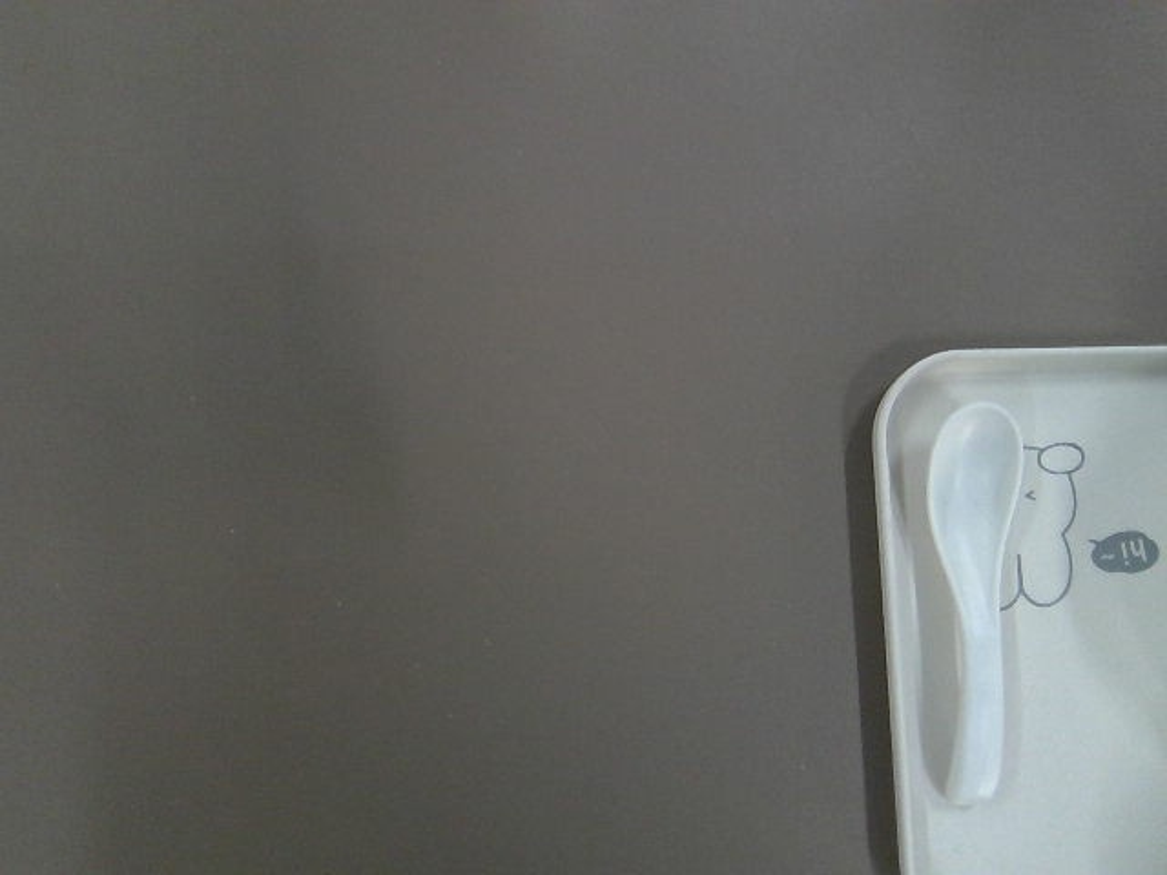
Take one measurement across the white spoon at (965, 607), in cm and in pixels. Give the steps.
Physical size ≈ 14.4 cm
Edge pixels: (952, 800), (979, 404)
Size in pixels = sqrt((979 - 952)^2 + (800 - 404)^2) = 397 px
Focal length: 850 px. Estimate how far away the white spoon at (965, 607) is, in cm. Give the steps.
Distance from the camera = focal length * physical size / size in pixels = 850 * 14.4 / 397 = 30.8 cm
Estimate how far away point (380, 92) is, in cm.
31.6
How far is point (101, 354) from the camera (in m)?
0.30
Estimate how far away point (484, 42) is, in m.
0.32
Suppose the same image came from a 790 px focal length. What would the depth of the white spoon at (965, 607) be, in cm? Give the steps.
Distance from the camera = focal length * physical size / size in pixels = 790 * 14.4 / 397 = 28.7 cm
